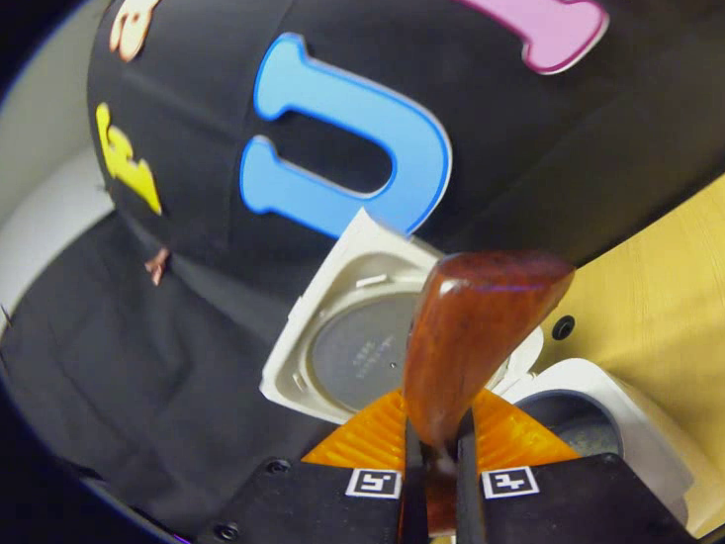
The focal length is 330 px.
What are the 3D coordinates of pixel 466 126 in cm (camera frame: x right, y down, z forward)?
(11.1, -18.8, 30.9)

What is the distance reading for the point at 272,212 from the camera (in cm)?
48.2

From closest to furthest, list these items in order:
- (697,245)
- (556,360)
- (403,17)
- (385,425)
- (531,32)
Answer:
1. (385,425)
2. (531,32)
3. (403,17)
4. (697,245)
5. (556,360)

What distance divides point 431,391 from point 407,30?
0.346 meters

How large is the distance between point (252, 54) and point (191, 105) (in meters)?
0.145

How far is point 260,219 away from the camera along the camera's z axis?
503 millimetres

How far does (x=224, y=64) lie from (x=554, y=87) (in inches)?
16.69

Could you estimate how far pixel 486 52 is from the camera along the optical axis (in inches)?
8.95

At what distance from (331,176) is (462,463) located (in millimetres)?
410

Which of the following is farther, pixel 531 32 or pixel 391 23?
pixel 391 23

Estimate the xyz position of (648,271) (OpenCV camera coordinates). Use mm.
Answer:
(452, 9, 355)

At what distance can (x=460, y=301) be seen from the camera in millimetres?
72

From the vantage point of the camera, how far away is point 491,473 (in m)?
0.066

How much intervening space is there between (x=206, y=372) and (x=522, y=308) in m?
0.732

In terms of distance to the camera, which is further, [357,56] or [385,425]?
[357,56]

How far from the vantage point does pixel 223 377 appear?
0.639 m

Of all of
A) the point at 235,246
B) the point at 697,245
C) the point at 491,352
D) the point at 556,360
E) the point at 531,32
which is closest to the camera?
the point at 491,352

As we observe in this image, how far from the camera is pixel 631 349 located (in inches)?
12.59

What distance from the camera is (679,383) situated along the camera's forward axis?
205 millimetres

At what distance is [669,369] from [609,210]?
0.937 ft

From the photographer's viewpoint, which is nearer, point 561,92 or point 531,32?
point 531,32

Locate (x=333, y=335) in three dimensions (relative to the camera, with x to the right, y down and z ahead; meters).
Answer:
(-0.026, 0.061, 0.262)

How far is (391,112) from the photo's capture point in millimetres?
315
